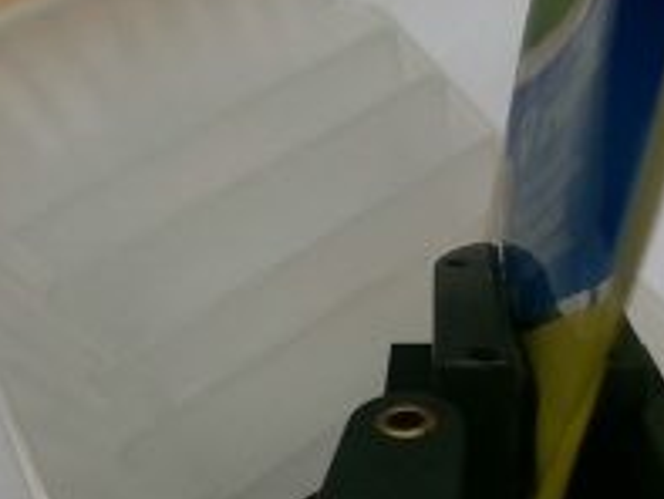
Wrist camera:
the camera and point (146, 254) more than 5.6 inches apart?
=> Yep
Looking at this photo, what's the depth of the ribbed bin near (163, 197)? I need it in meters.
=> 0.21 meters
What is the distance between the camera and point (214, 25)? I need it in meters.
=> 0.24 meters
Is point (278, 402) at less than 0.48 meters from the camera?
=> Yep
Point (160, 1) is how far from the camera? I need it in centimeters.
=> 22 centimeters
